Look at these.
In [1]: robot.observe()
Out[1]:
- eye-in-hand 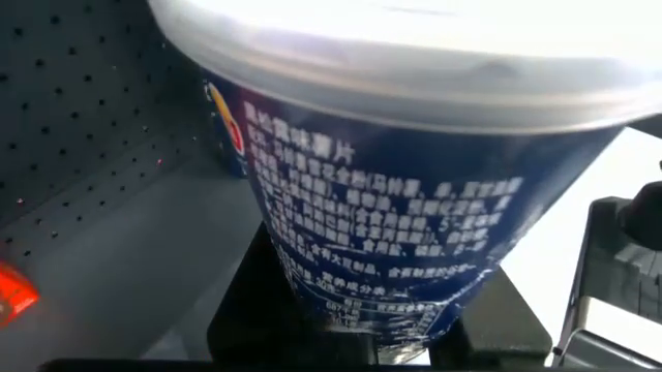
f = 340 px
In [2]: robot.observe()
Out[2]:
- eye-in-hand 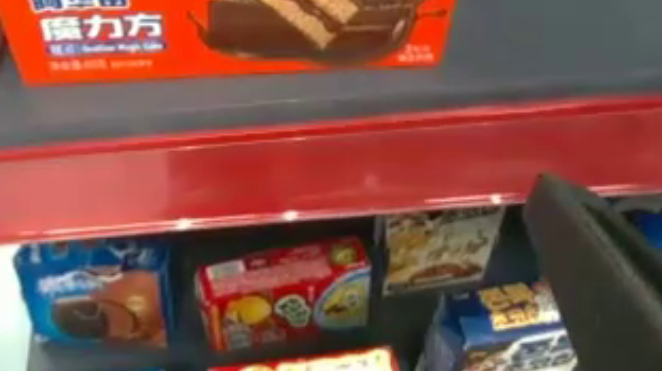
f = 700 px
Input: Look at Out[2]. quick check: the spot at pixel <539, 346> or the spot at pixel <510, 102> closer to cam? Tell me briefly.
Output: It looks like the spot at pixel <510, 102> is nearer.
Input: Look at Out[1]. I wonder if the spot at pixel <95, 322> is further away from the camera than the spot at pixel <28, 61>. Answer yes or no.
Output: Yes
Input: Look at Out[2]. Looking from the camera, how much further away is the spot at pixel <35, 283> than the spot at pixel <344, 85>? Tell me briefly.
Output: Something like 0.245 m.
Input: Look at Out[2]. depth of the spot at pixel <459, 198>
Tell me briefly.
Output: 0.253 m.
